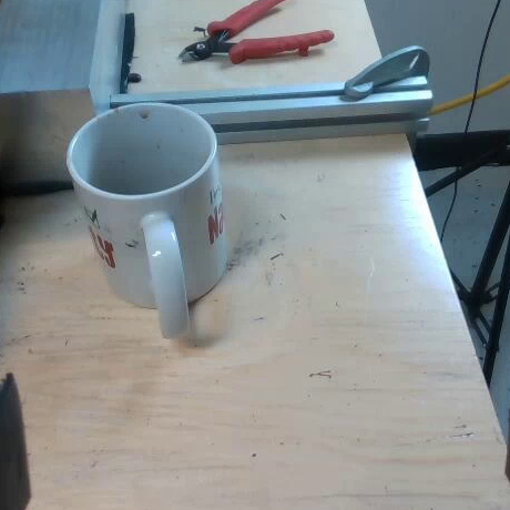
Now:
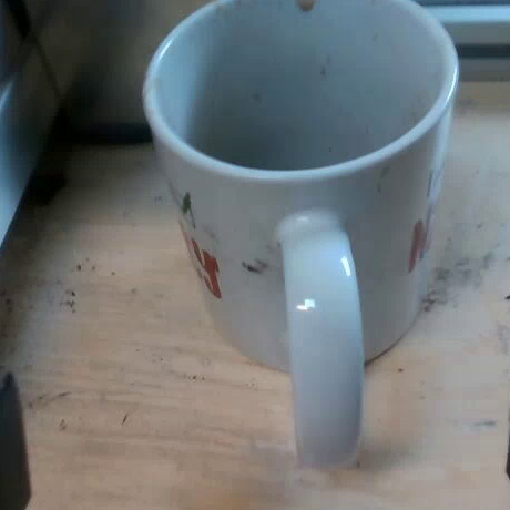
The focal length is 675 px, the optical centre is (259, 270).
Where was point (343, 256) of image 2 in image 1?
[171, 231]
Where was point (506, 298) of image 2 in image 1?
[270, 259]
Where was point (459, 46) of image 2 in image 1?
[241, 123]
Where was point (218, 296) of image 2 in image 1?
[113, 266]
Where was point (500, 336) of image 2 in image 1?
[267, 278]
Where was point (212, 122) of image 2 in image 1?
[101, 176]
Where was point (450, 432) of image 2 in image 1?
[242, 325]
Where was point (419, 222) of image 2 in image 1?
[210, 216]
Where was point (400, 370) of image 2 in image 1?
[216, 300]
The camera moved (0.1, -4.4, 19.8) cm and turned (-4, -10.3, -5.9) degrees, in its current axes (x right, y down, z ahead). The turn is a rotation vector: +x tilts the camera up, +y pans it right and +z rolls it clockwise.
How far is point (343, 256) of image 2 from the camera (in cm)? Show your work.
Same point in image 1: (171, 231)
Lens distortion: small
Corrected for the turn = (171, 231) rotated by (4, 10.3, 5.9) degrees = (299, 181)
Shift in y = 181 - 256 = -75 px
Pixels from centre = 181 - 270 = -89 px
Depth = (focal length * move down - pixels from centre * move ahead) / shift = (675 * (-4.4) - (-89) * 19.8) / (-75) = (-2970 - (-1762.2)) / (-75) = -1207.8 / (-75) = 16.1 cm
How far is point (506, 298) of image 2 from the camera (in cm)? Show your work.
Same point in image 1: (270, 259)
Lens distortion: small
Corrected for the turn = (270, 259) rotated by (4, 10.3, 5.9) degrees = (397, 219)
Shift in x = 397 - 506 = -109 px
Pixels from centre = 397 - 259 = 138 px
Depth = (focal length * move right - pixels from centre * move ahead) / shift = (675 * 0.1 - 138 * 19.8) / (-109) = (67.5 - 2732.4) / (-109) = -2664.9 / (-109) = 24.4 cm
